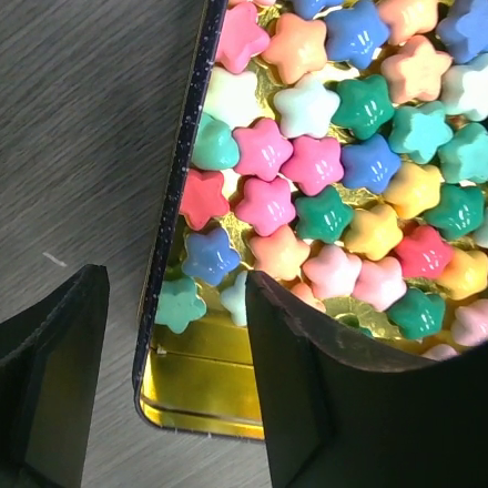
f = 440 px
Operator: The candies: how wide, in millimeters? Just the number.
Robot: 22
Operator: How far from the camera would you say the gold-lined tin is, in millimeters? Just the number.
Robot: 162
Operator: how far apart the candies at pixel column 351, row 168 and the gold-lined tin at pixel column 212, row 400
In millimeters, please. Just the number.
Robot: 103
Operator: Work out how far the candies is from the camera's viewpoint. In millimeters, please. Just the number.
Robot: 168
